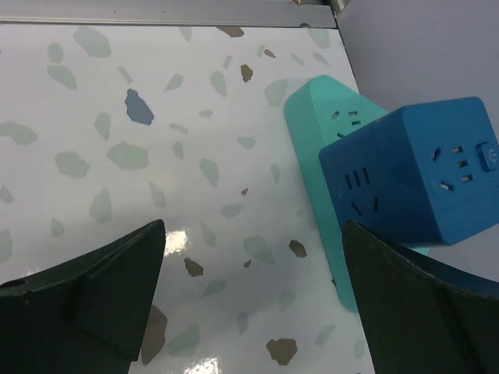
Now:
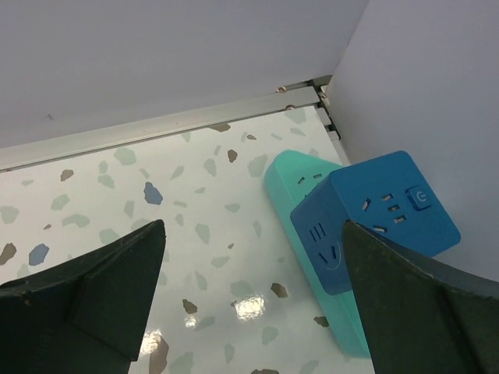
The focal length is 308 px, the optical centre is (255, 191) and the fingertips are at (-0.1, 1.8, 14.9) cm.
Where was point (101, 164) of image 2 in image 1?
[52, 46]
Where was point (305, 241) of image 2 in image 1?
[334, 189]
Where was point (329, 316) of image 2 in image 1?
[345, 280]
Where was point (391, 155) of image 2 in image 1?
[465, 100]
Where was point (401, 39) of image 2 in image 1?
out of view
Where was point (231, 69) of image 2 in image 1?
out of view
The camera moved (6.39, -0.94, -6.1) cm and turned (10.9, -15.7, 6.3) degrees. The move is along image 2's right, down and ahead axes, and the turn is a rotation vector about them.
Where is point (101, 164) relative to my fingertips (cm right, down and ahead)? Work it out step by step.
Same point in image 1: (52, 46)
Lens distortion: small
Without the rotation = (52, 46) rotated by (-10.9, 15.7, -6.3) degrees = (156, 140)
Disparity in x = 156 − 101 = 55 px
Pixels from centre = 156 − 255 = -99 px
Depth = (focal length × move right − pixels from centre × move ahead) / disparity = (308 × 6.39 − (-99) × (-6.1)) / 55 = (1968.12 − 603.9) / 55 = 1364.22 / 55 = 24.8 cm
Right of the camera ≈ -12.5 cm
Down from the camera ≈ -2.3 cm
From the fingertips = (right, down, depth) − fingertips = (-12.5, -2.3, 24.8) − (-0.1, 1.8, 14.9) = (-12.4, -4.1, 9.9) cm
Would the fingertips close on that exact spot? no
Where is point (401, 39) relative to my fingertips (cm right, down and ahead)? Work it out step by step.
Same point in image 1: out of view, so can't triangulate
Estimated depth ≈ 23.2 cm
Right of the camera ≈ 11.2 cm
Down from the camera ≈ -11.7 cm
From the fingertips = (right, down, depth) − fingertips = (11.2, -11.7, 23.2) − (-0.1, 1.8, 14.9) = (11.3, -13.5, 8.3) cm
Would the fingertips close on that exact spot? no
